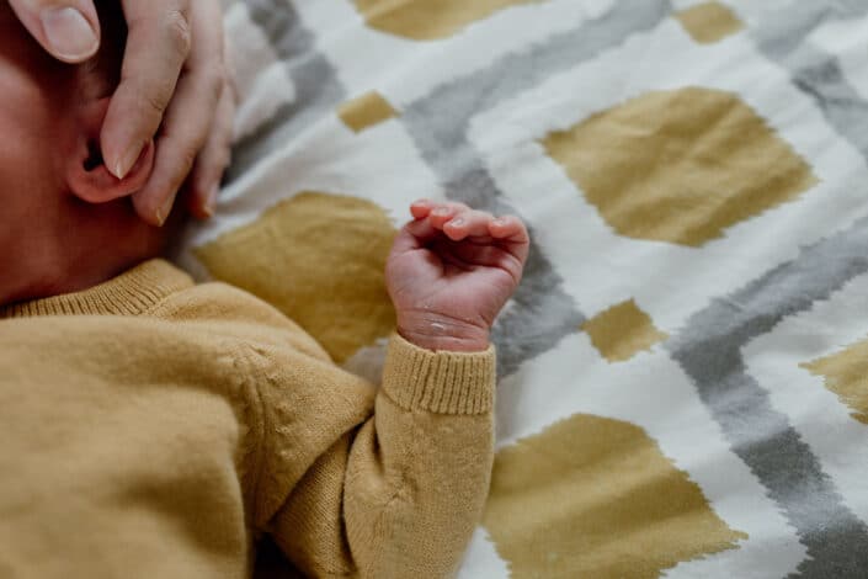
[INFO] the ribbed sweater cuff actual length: 0.040 meters
